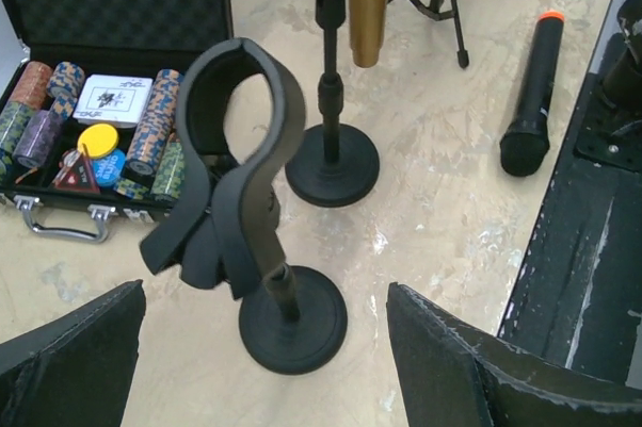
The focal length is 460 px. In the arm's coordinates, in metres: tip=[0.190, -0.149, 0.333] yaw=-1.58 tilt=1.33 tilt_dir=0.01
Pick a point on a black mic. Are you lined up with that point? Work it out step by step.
Black mic: at (526, 138)
Spot straight below the gripper: (314, 401)
Error right in the image ~ 0.236 m
Error up in the image ~ 0.251 m
Image right, in the arm's axes = (cos(yaw), sin(yaw)) = (cos(-1.58), sin(-1.58)) = (-0.009, -1.000)
Image up, in the arm's axes = (-sin(yaw), cos(yaw)) = (1.000, -0.009)
Move = error right * image right + error up * image up = 0.236 * (-0.009, -1.000) + 0.251 * (1.000, -0.009) = (0.249, -0.238) m
Target = tip + move = (0.190, -0.149) + (0.249, -0.238) = (0.439, -0.387) m
Distance to move = sqrt(0.249**2 + (-0.238)**2) = 0.344 m
Lined up (within 0.02 m)? 0.344 >= 0.02, so no
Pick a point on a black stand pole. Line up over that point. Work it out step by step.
Black stand pole: at (293, 315)
Spot straight below the gripper: (314, 401)
Error right in the image ~ -0.016 m
Error up in the image ~ 0.075 m
Image right, in the arm's axes = (cos(yaw), sin(yaw)) = (cos(-1.58), sin(-1.58)) = (-0.009, -1.000)
Image up, in the arm's axes = (-sin(yaw), cos(yaw)) = (1.000, -0.009)
Move = error right * image right + error up * image up = -0.016 * (-0.009, -1.000) + 0.075 * (1.000, -0.009) = (0.075, 0.015) m
Target = tip + move = (0.190, -0.149) + (0.075, 0.015) = (0.265, -0.134) m
Distance to move = sqrt(0.075**2 + 0.015**2) = 0.076 m
Lined up before moving (within 0.02 m)? 0.076 >= 0.02, so no
